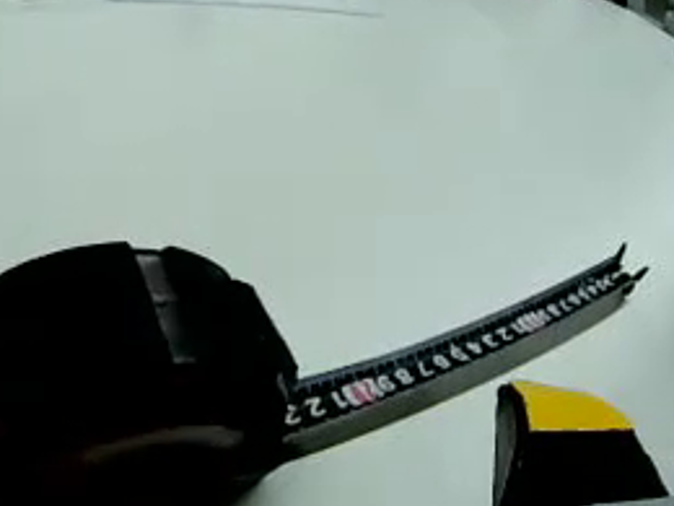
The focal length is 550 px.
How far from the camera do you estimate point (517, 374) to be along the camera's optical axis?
0.240m

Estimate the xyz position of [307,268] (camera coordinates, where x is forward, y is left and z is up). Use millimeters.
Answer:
(250, 13, -7)

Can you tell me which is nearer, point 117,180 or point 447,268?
point 117,180

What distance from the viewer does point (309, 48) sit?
440 mm

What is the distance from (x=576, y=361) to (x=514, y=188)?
148 mm

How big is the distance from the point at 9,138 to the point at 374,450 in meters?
0.228

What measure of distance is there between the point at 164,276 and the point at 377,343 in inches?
5.39

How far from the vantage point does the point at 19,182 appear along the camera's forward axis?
223 millimetres

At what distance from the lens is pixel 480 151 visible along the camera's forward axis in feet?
1.287

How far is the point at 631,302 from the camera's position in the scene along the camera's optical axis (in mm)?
311

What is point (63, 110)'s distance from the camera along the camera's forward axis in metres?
0.274

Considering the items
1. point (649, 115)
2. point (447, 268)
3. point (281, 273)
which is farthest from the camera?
point (649, 115)

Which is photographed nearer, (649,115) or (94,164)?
(94,164)

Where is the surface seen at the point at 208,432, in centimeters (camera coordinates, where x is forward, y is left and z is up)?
(10.7, 2.5, -3.8)

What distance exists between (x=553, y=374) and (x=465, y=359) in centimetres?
5.9

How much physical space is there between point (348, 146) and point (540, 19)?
72.1cm

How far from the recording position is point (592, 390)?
247 mm

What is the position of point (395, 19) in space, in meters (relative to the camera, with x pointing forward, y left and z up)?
(0.578, -0.072, 0.258)

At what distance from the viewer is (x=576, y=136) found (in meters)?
0.485

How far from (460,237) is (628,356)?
0.122 m

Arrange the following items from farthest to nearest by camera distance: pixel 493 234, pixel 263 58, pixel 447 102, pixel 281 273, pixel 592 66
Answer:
pixel 592 66, pixel 447 102, pixel 263 58, pixel 493 234, pixel 281 273

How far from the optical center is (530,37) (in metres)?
0.735

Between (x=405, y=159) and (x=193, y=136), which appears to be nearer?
(x=193, y=136)
